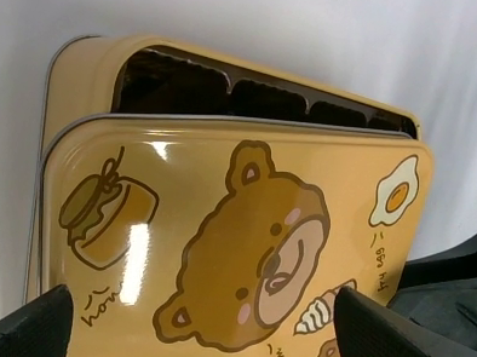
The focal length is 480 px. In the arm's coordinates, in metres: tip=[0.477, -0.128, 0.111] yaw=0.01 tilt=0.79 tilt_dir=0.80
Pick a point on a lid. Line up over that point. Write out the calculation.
Lid: at (205, 239)
Where the gripper would land: (159, 271)
Offset right in the picture ≈ 0.019 m
Offset up in the picture ≈ 0.010 m
Picture right, in the arm's axes = (cos(yaw), sin(yaw)) = (cos(0.01), sin(0.01)) = (1.000, 0.010)
Picture up, in the arm's axes = (-sin(yaw), cos(yaw)) = (-0.010, 1.000)
Move = offset right · picture right + offset up · picture up = 0.019 · (1.000, 0.010) + 0.010 · (-0.010, 1.000) = (0.019, 0.010) m
Target = tip + move = (0.477, -0.128) + (0.019, 0.010) = (0.496, -0.118) m
Length of the move = √(0.019² + 0.010²) = 0.021 m
Lined up to begin with (within 0.02 m)? 0.021 ≥ 0.02, so no
